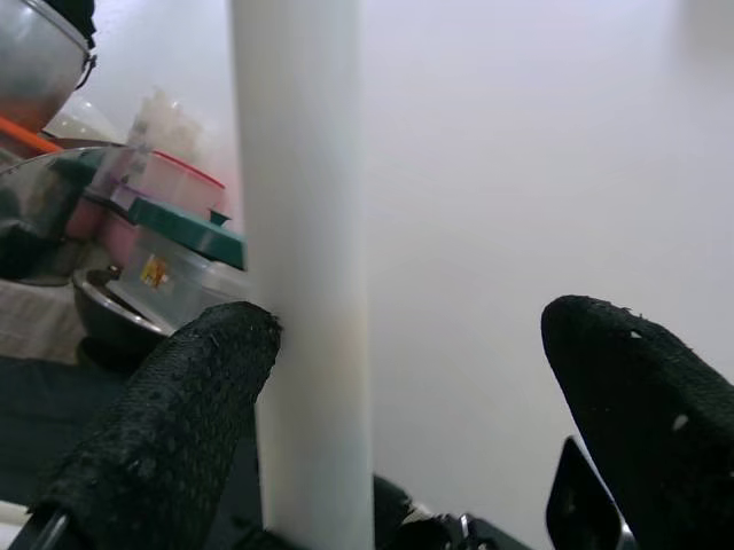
Q1. Of the two, pixel (73, 166) and the white leg at (303, 287), which is closest to the camera?
A1. white leg at (303, 287)

Q2. Of the two, pixel (272, 256) and pixel (212, 431), which is closest to the camera?
A2. pixel (212, 431)

Q3. Of the two, pixel (161, 354) and pixel (314, 199), which is closest to the camera?
A3. pixel (161, 354)

Q4. Of the two, pixel (59, 108) and pixel (274, 199), which is closest to the camera?
A4. pixel (274, 199)

Q5. dist pixel (59, 108) to pixel (161, 354)? Give it in millimeters. Just the number.
A5. 1199

Q6. The white leg at (303, 287) to pixel (314, 199), how far? Give it in millimeters. Just the number.
A6. 19

Q7. How far is pixel (272, 256) located from pixel (212, 431)? Give it in millimeters. Just the number.
A7. 49

